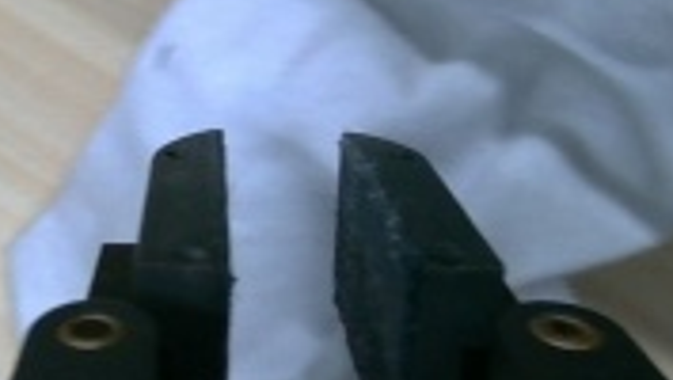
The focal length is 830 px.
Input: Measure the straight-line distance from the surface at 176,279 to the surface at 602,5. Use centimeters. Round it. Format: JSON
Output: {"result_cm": 10}
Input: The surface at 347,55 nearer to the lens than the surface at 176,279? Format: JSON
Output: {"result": false}
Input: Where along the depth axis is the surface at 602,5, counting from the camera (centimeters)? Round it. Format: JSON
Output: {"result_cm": 15}
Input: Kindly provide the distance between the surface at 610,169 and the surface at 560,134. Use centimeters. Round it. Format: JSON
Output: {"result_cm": 1}
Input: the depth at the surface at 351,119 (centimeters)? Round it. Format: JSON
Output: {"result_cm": 14}
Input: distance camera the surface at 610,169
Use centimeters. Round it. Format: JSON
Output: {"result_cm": 14}
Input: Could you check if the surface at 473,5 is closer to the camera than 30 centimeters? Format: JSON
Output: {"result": true}
